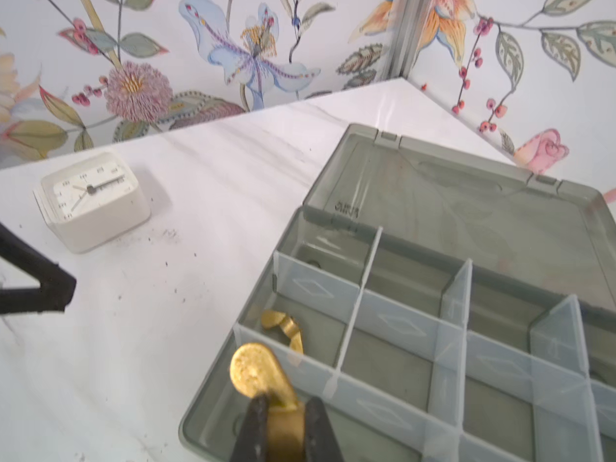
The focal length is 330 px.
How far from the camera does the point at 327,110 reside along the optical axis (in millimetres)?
504

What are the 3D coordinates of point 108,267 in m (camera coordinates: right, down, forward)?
(-0.194, 0.033, 0.304)

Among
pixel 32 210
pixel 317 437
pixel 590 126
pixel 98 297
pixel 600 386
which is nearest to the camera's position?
pixel 317 437

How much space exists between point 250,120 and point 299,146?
0.091 meters

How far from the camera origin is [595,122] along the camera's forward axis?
0.412 meters

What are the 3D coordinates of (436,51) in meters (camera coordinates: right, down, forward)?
(0.209, -0.280, 0.564)

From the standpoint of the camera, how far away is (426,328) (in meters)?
0.250

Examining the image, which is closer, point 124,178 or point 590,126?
point 124,178

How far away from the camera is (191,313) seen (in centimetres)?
28.4

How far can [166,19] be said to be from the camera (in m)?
0.410

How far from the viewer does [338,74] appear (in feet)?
1.942

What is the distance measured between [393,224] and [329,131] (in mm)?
176

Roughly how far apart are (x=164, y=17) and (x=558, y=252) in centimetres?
52.0

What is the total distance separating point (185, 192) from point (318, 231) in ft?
0.546

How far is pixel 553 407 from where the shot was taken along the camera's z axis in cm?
24.4

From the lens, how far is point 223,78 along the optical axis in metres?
0.497

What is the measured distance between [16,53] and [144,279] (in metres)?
0.307

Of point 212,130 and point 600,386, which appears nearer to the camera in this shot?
point 600,386

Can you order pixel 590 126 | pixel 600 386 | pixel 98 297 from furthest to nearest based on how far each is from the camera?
pixel 590 126 → pixel 98 297 → pixel 600 386

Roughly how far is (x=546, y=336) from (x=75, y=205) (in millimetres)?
428

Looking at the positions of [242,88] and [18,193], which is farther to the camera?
[242,88]

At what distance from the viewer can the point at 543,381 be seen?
24.1 cm

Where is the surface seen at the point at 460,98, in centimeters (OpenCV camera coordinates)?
(24.2, -20.0, 55.1)
